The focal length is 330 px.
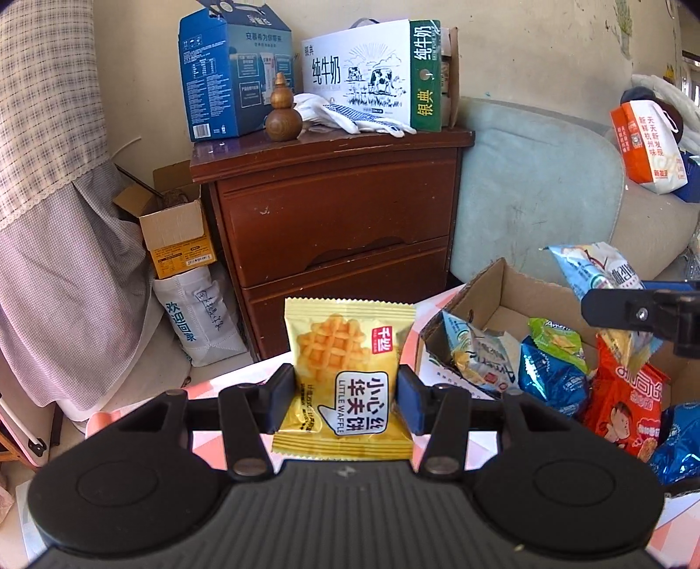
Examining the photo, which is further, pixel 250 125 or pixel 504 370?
pixel 250 125

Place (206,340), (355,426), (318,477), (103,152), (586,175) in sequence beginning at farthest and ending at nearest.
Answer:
1. (206,340)
2. (103,152)
3. (586,175)
4. (355,426)
5. (318,477)

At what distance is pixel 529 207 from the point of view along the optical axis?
46.1 centimetres

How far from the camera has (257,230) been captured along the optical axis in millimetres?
482

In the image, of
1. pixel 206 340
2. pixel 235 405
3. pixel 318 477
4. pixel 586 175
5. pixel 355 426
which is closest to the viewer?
pixel 318 477

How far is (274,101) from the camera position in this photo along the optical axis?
40.7 cm

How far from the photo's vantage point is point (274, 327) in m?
0.596

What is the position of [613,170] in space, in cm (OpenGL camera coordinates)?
(36.3, 16.7, -30.6)

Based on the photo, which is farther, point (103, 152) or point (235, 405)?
point (103, 152)

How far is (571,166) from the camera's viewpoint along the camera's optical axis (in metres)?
0.361

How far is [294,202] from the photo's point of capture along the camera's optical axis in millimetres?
480

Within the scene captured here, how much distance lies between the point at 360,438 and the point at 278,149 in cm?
39.2

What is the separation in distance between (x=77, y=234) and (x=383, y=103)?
565 millimetres

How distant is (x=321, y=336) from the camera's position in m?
0.155

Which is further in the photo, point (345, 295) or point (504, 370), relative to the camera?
point (345, 295)

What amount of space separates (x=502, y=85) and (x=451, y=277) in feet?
2.575

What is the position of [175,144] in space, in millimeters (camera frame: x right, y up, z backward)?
(-431, 379, -682)

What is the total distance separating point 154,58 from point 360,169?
610mm

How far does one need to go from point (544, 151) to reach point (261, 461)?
528 millimetres

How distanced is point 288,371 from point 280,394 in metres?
0.021

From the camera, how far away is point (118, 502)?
0.041 meters

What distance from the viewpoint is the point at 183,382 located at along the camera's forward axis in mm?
690

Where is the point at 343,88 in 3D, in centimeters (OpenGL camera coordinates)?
(-0.6, 41.3, -56.2)
